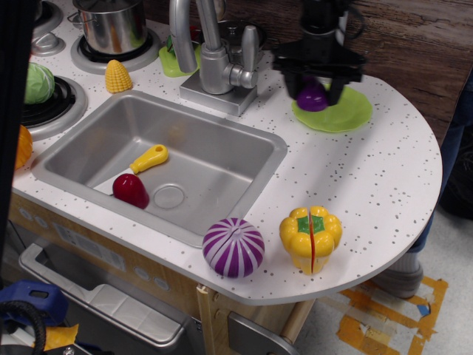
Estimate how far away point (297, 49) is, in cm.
48.8
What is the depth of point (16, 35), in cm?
15.4
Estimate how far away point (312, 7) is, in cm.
42.2
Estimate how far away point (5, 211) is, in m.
0.177
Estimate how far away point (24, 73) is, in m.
0.161
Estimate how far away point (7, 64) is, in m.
0.155
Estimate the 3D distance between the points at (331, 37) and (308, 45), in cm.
2.5
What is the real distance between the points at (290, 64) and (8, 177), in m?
0.378
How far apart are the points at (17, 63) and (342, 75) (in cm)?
38.3
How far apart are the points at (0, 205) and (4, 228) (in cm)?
1.1
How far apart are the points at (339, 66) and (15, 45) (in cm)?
38.5
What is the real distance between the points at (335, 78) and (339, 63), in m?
0.019
